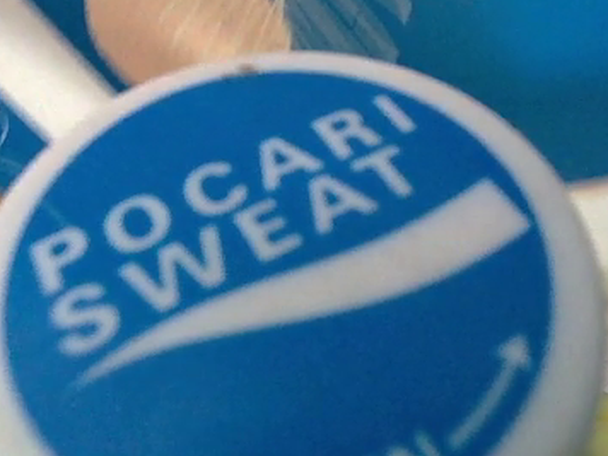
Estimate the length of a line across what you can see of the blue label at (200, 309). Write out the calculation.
Actual size ≈ 4.8 cm
Endpoints: (5, 309), (550, 309)
Apparent size = 550 - 5 = 545 px
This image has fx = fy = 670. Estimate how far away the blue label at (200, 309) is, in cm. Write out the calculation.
Depth = focal length * actual size / apparent size = 670 * 4.8 / 545 = 5.9 cm
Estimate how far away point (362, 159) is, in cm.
6.7
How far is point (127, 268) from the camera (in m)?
0.06
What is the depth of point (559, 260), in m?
0.06
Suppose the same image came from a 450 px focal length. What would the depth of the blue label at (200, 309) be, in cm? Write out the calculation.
Depth = focal length * actual size / apparent size = 450 * 4.8 / 545 = 4.0 cm
